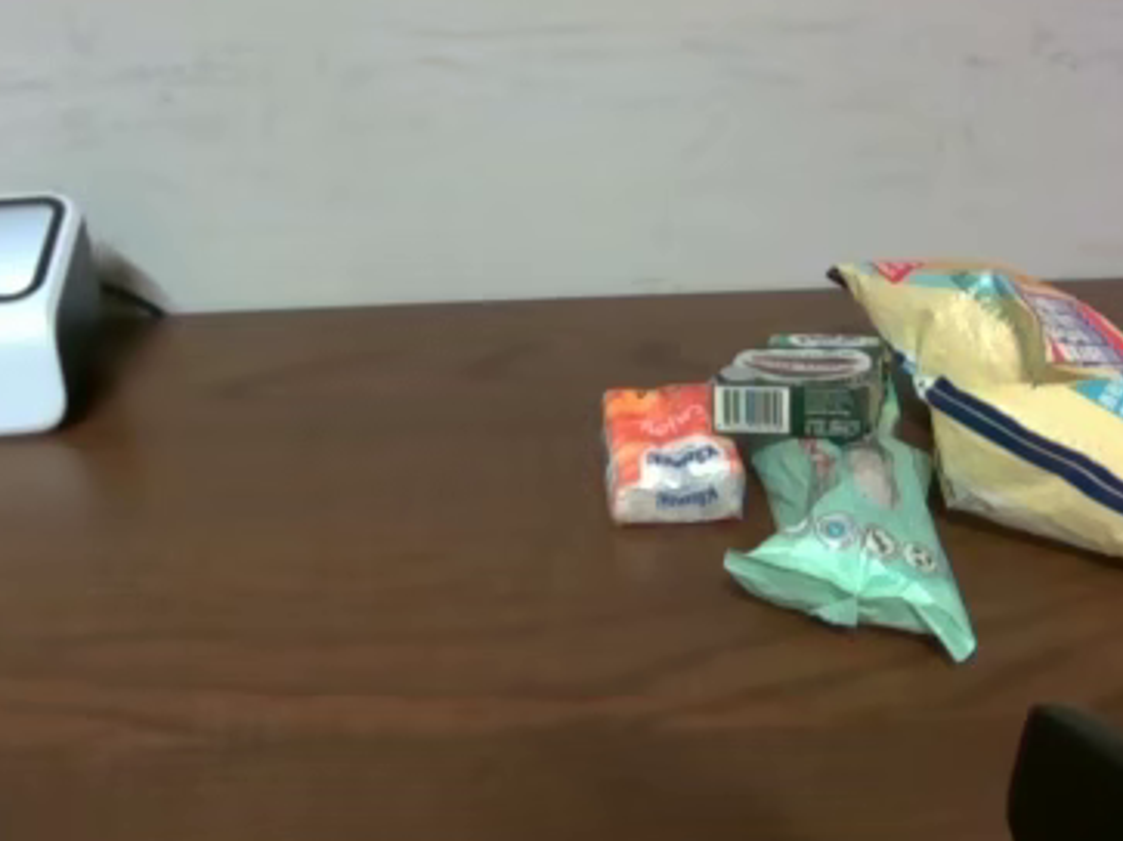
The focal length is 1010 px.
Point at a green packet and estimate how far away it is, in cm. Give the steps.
Location: (849, 567)
Endpoints: (730, 573), (931, 522)
Size in pixels = sqrt((931 - 730)^2 + (573 - 522)^2) = 207 px
Physical size: about 7.3 cm
Depth = focal length * physical size / size in pixels = 1010 * 7.3 / 207 = 35.6 cm
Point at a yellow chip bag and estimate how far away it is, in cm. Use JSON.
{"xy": [1084, 459], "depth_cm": 34.8}
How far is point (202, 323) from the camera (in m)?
0.61
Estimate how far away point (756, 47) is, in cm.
53.8
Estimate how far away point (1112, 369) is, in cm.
36.3
